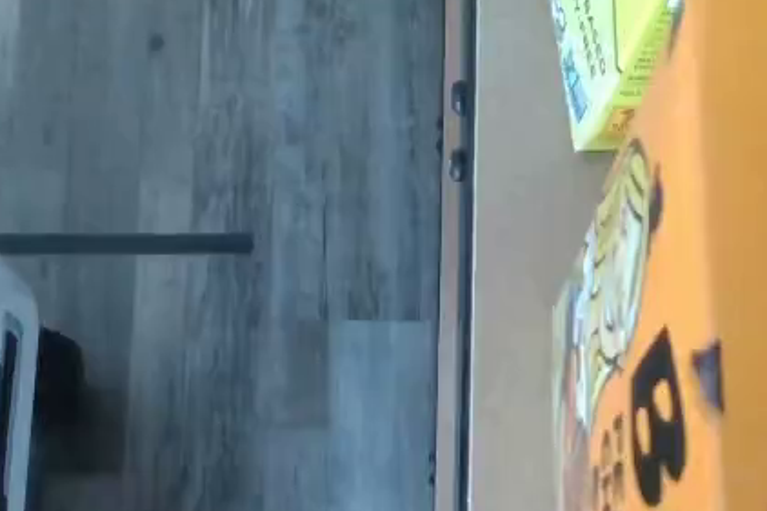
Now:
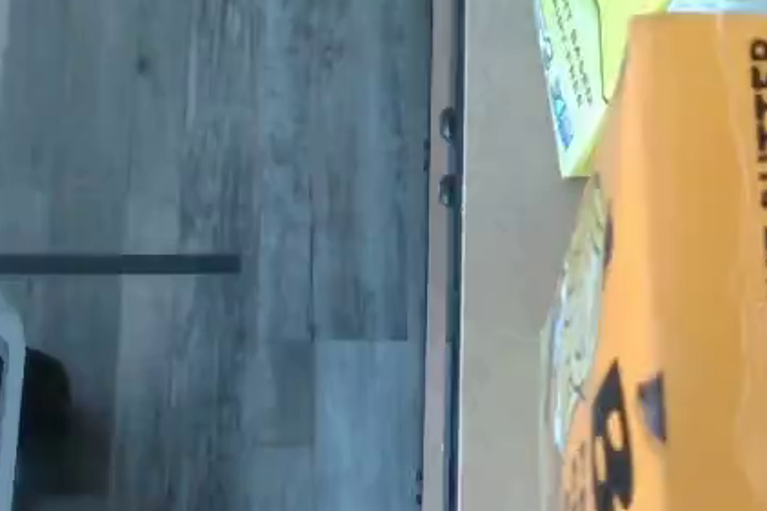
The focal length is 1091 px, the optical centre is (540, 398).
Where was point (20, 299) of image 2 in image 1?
[35, 278]
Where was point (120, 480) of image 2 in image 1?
[135, 460]
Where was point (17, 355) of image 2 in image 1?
[31, 334]
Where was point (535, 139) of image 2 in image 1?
[547, 112]
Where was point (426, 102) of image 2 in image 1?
[439, 79]
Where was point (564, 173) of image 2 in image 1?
[576, 146]
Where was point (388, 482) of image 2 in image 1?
[401, 463]
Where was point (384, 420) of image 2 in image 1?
[397, 401]
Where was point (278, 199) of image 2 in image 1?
[291, 178]
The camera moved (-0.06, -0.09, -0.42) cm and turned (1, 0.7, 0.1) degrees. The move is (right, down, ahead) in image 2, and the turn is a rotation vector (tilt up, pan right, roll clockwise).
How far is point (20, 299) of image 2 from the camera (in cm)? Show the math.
Same point in image 1: (35, 278)
Lens distortion: small
Corrected for the turn = (35, 278) rotated by (-1, -0.7, -0.1) degrees = (19, 297)
Shift in y = 297 - 299 = -2 px, too small to triangulate
Estimated depth ≈ 98.0 cm
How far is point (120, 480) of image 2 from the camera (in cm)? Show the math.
Same point in image 1: (135, 460)
Lens distortion: small
Corrected for the turn = (135, 460) rotated by (-1, -0.7, -0.1) degrees = (119, 480)
Shift in x = 119 - 120 = -1 px, too small to triangulate
Estimated depth ≈ 95.5 cm
